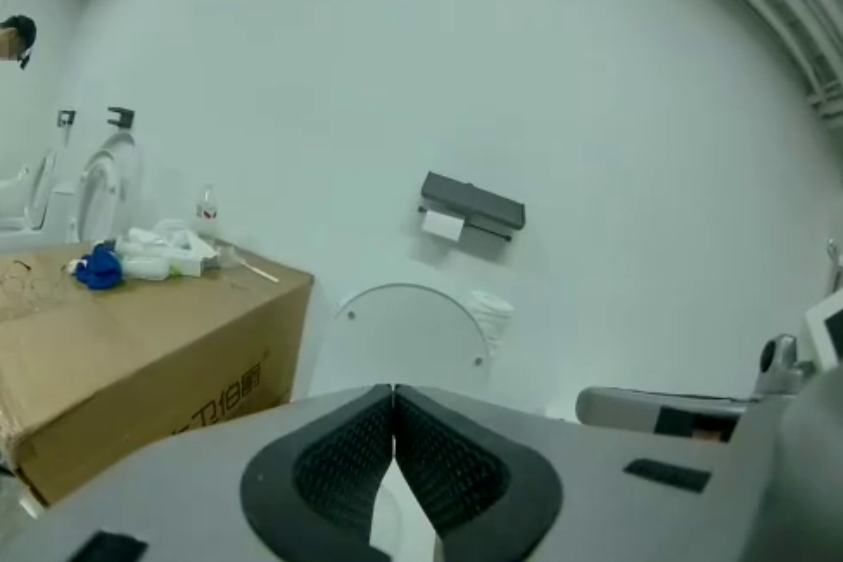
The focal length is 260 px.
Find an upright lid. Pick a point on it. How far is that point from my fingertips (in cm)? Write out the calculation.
Where the fingertips would meet: at (406, 373), depth ≈ 11.0 cm
Upright lid: at (411, 339), depth ≈ 50.9 cm
Ahead = object depth - fingertip depth = 50.9 - 11.0 = 39.9 cm
Right of the fingertips ≈ 3.8 cm
Down from the fingertips ≈ 12.1 cm
Distance = √(ahead² + right² + down²) = √(39.9² + 3.8² + 12.1²) = 41.9 cm
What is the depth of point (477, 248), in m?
0.743
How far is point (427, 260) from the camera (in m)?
0.776
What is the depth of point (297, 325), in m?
0.825
